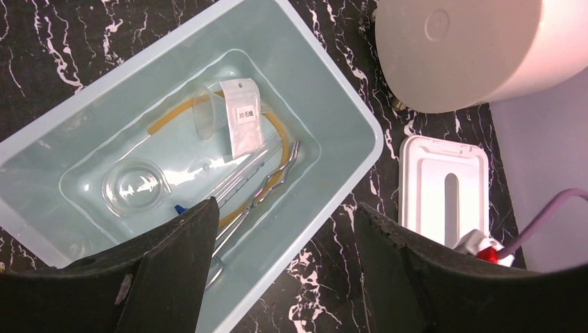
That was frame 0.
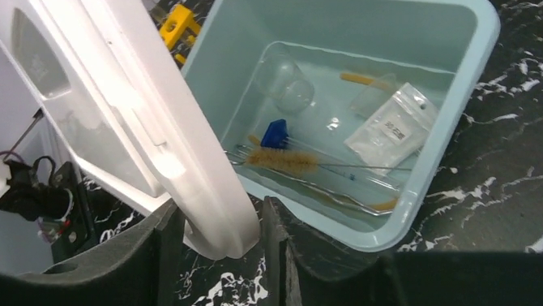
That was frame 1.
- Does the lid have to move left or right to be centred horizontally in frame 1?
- Right.
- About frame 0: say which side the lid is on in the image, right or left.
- Right.
